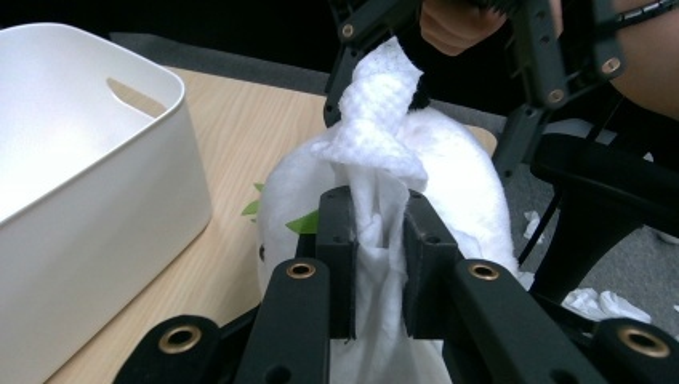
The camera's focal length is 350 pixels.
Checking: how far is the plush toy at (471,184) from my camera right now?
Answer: 0.126 meters
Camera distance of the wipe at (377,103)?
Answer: 0.111 meters
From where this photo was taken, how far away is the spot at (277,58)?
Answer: 1.652 meters
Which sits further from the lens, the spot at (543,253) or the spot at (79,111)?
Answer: The spot at (543,253)
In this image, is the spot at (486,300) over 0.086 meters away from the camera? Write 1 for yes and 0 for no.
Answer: 0
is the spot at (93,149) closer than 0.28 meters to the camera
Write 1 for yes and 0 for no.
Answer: 0
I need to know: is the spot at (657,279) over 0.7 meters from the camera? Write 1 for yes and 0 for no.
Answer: 1
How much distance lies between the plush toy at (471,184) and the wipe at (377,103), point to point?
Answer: 0.047 meters
